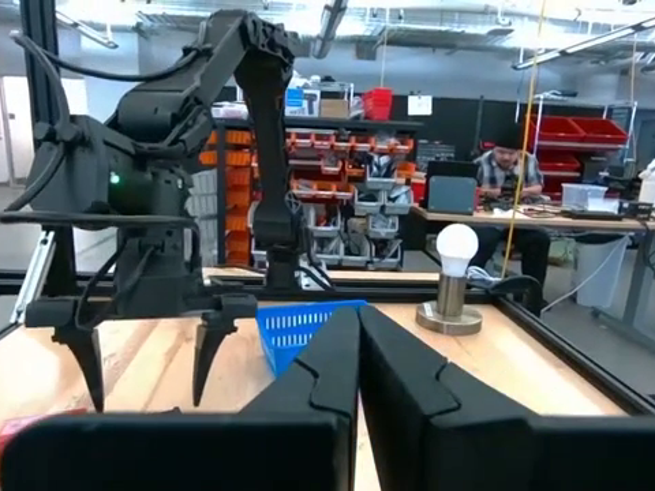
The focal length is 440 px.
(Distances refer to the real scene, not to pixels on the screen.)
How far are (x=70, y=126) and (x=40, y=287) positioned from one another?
451 millimetres

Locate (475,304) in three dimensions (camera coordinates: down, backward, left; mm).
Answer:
(101, -763, -251)

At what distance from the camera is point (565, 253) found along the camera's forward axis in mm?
3526

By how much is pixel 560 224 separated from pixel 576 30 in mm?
3077

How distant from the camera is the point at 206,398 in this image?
450 mm

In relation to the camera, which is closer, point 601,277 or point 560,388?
point 560,388

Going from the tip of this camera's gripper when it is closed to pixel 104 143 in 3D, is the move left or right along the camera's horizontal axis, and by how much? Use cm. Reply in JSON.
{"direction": "left", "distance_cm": 15.9}

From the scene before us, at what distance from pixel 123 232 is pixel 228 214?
2404 millimetres

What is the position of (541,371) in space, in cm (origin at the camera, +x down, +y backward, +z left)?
(15.3, -54.5, -25.9)

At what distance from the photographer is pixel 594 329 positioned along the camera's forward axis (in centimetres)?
264.3

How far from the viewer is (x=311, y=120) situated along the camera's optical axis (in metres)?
2.259

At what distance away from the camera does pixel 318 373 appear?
0.070m

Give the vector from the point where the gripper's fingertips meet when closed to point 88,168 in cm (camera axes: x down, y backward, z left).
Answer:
(-7.0, -17.7, 16.5)

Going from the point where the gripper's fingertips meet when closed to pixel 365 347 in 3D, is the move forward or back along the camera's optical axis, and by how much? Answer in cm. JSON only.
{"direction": "back", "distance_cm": 2.4}

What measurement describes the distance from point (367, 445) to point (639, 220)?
2509mm

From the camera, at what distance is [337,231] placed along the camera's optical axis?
2.211m

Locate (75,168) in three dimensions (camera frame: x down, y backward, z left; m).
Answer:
(-0.051, -0.289, 0.168)

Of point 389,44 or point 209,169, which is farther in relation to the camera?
point 389,44

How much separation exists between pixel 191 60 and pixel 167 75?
3.8 cm

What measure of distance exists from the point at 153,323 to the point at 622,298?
10.333 feet

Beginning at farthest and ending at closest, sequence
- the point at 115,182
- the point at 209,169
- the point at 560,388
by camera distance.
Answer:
1. the point at 209,169
2. the point at 560,388
3. the point at 115,182

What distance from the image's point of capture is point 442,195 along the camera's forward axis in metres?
2.203

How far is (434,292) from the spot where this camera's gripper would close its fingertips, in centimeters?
67.9

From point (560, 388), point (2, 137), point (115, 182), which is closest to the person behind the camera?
point (115, 182)

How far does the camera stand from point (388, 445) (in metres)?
0.075

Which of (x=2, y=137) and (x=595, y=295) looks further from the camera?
(x=2, y=137)

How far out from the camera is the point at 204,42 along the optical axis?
0.447 m
